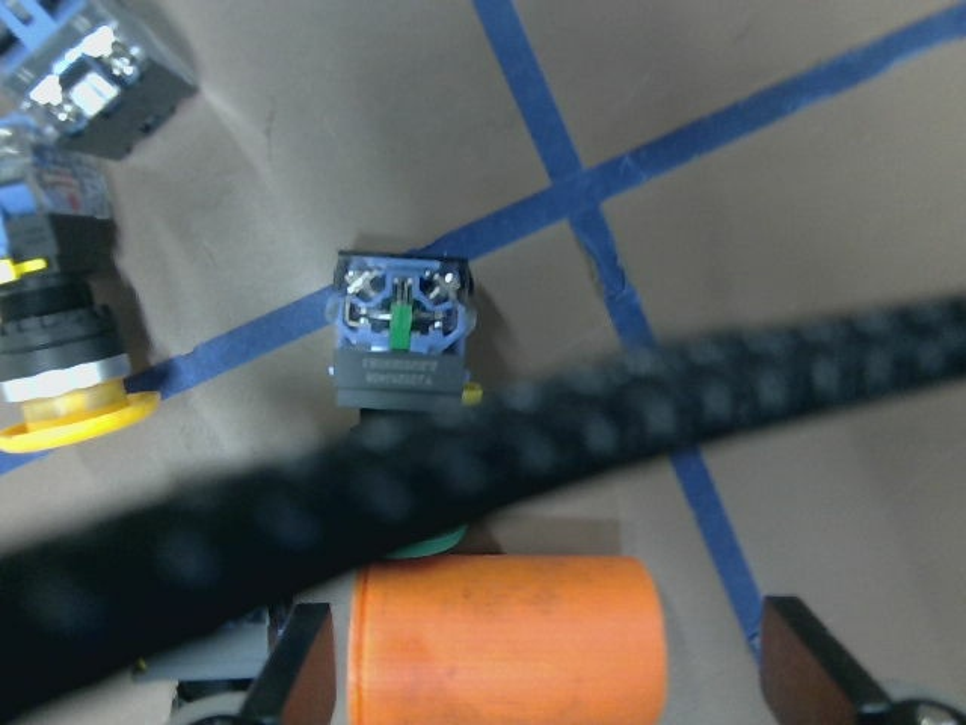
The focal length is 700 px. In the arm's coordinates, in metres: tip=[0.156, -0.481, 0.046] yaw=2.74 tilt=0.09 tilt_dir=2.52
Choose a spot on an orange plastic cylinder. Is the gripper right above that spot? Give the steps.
Orange plastic cylinder: pixel (468, 641)
Spot straight below the gripper: (512, 523)
Offset right in the picture ≈ -0.016 m
Offset up in the picture ≈ -0.018 m
Picture right, in the arm's axes = (cos(yaw), sin(yaw)) = (cos(2.74), sin(2.74)) = (-0.920, 0.391)
Picture up, in the arm's axes = (-sin(yaw), cos(yaw)) = (-0.391, -0.920)
Move = offset right × picture right + offset up × picture up = -0.016 × (-0.920, 0.391) + (-0.018) × (-0.391, -0.920) = (0.022, 0.010) m
Target = tip + move = (0.156, -0.481) + (0.022, 0.010) = (0.178, -0.471) m
Distance to move = √(0.022² + 0.010²) = 0.024 m
Lined up (within 0.02 m)? 0.024 ≥ 0.02, so no
